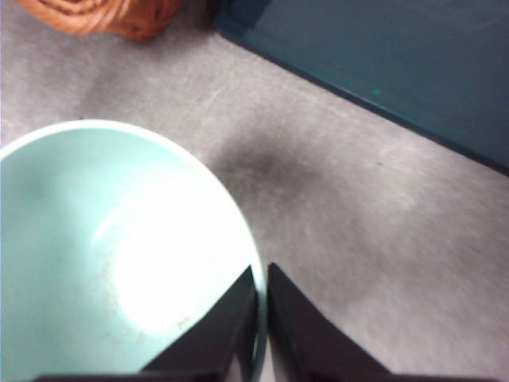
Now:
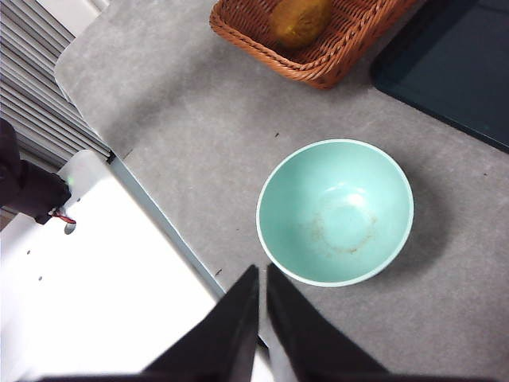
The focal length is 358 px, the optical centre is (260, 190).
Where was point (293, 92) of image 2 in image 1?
[99, 47]
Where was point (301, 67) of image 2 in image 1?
[75, 8]
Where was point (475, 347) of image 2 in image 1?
out of view
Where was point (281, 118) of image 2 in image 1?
[83, 92]
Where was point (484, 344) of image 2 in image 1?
out of view
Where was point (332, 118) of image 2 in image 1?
[160, 89]
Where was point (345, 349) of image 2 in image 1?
on the gripper
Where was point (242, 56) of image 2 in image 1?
out of view
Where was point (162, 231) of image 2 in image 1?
out of view
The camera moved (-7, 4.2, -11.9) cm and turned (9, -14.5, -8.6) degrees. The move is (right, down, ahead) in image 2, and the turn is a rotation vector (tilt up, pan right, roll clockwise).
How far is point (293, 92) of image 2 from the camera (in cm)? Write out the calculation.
In image 1: (99, 47)
Lens distortion: small
With the camera's turn undone = (99, 47) rotated by (-9, 14.5, 8.6) degrees = (220, 103)
Shift in x = 220 − 293 = -73 px
Pixels from centre = 220 − 260 = -40 px
Depth = (focal length × move right − pixels from centre × move ahead) / shift = (358 × (-7) − (-40) × (-11.9)) / (-73) = (-2506 − 476) / (-73) = -2982 / (-73) = 40.8 cm
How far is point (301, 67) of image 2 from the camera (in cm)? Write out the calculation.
In image 1: (75, 8)
Lens distortion: small
With the camera's turn undone = (75, 8) rotated by (-9, 14.5, 8.6) degrees = (207, 70)
Shift in x = 207 − 301 = -94 px
Pixels from centre = 207 − 260 = -53 px
Depth = (focal length × move right − pixels from centre × move ahead) / shift = (358 × (-7) − (-53) × (-11.9)) / (-94) = (-2506 − 630.7) / (-94) = -3136.7 / (-94) = 33.4 cm
